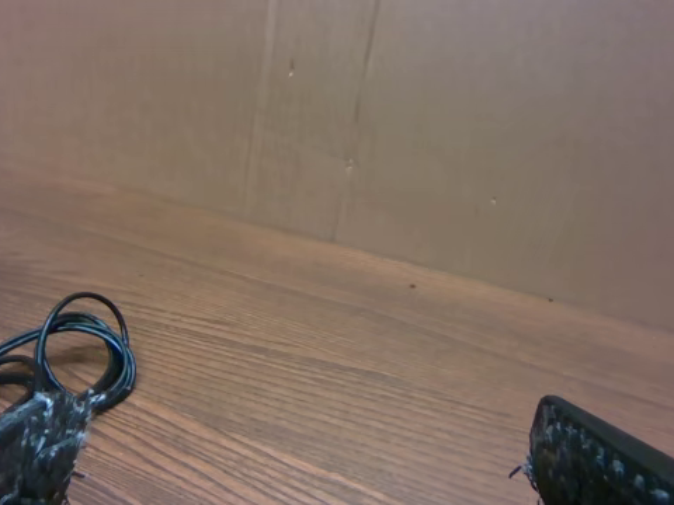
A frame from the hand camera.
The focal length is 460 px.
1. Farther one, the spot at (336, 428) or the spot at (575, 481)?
the spot at (336, 428)
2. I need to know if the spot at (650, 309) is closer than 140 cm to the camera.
yes
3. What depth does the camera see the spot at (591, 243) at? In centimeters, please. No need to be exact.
57 cm
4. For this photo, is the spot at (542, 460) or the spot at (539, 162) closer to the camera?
the spot at (542, 460)
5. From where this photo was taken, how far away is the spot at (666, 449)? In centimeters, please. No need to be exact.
38 cm
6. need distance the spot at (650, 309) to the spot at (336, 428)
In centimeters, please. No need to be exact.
46 cm
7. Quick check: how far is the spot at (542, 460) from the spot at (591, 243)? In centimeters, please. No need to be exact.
55 cm
